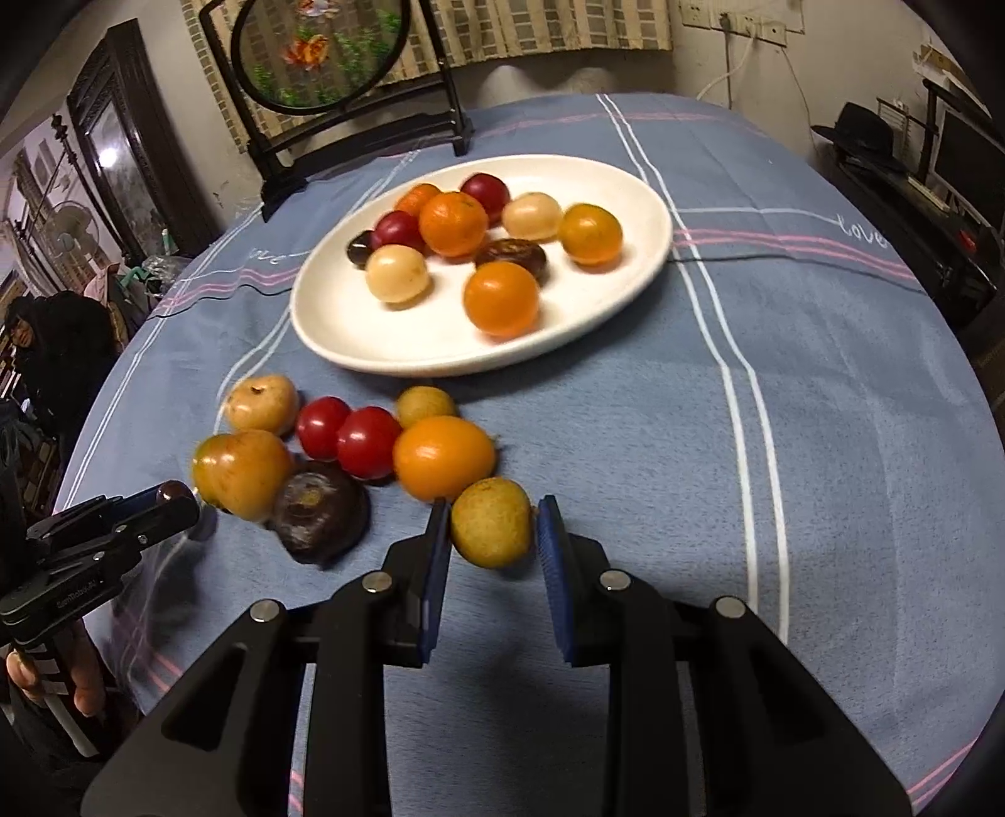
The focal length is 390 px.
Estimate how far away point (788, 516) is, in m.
0.115
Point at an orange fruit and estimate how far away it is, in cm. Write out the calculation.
Location: (443, 456)
Edge pixels: (400, 482), (483, 429)
Size in pixels = sqrt((483 - 400)**2 + (482 - 429)**2) = 98 px
True size ~ 3.8 cm
Depth = focal length * true size / size in pixels = 390 * 3.8 / 98 = 15.1 cm
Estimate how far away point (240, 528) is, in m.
0.168
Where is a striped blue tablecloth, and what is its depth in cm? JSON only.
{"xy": [817, 409], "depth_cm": 13.3}
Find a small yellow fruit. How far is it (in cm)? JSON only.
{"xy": [492, 530], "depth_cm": 10.8}
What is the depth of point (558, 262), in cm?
22.8
